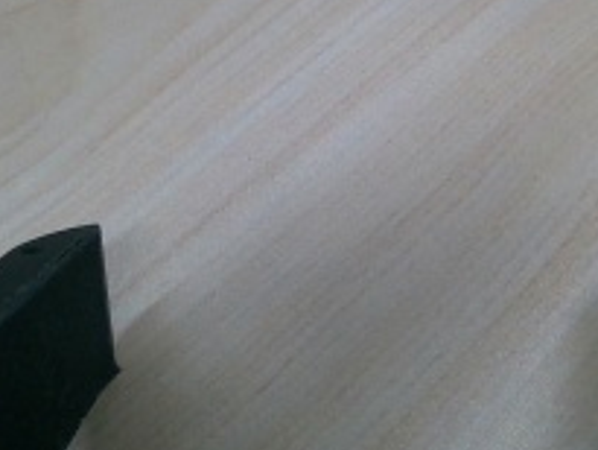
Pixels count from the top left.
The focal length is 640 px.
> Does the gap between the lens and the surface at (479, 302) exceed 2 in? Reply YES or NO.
YES
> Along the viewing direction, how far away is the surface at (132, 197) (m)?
approx. 0.118 m
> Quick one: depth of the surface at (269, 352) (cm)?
approx. 10.4 cm
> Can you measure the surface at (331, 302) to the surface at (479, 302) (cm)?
approx. 2.5 cm
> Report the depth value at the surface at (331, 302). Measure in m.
approx. 0.107 m
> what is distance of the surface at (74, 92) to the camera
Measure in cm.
approx. 12.9 cm
